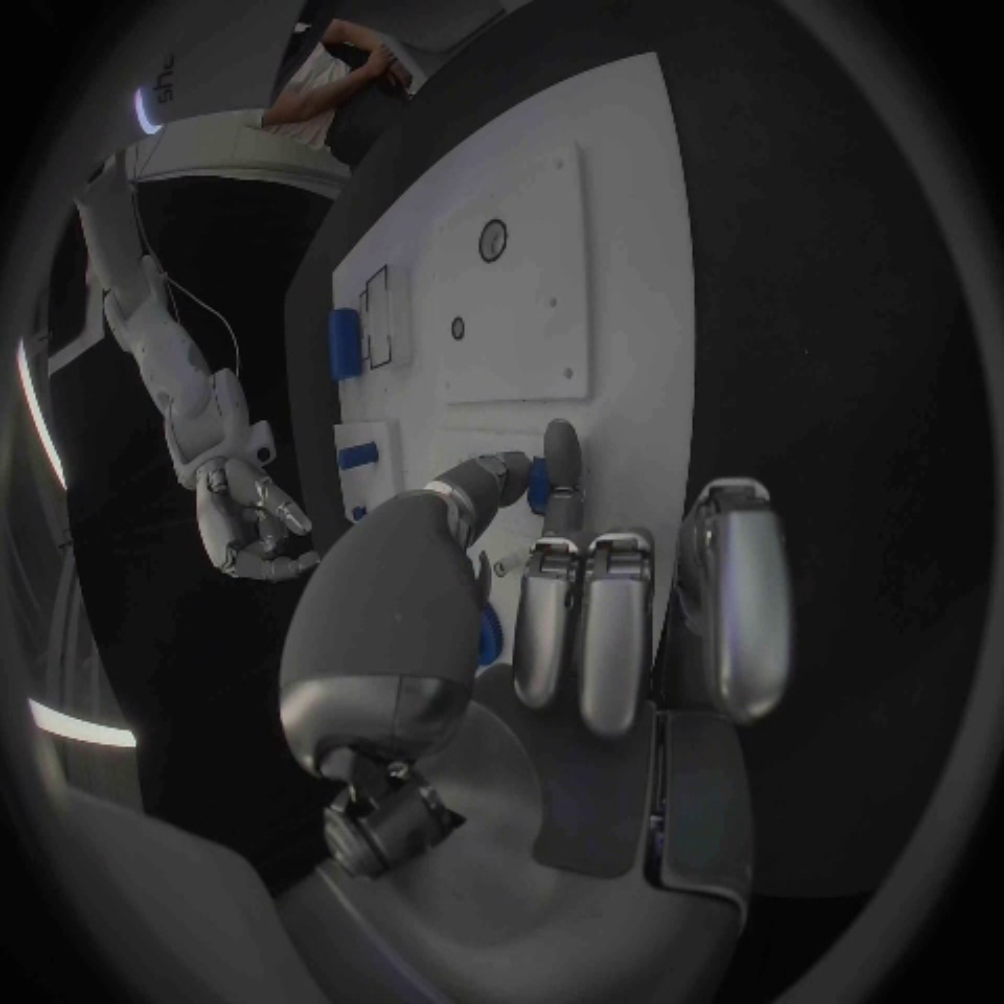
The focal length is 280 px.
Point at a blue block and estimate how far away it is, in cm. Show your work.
Position in the image: (344, 325)
Edge pixels: (345, 308), (345, 379)
Size in pixels = 379 - 308 = 71 px
True size ~ 6.0 cm
Depth = focal length * true size / size in pixels = 280 * 6.0 / 71 = 23.7 cm
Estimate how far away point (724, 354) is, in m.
0.099
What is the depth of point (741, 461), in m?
0.105
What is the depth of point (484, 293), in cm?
15.3
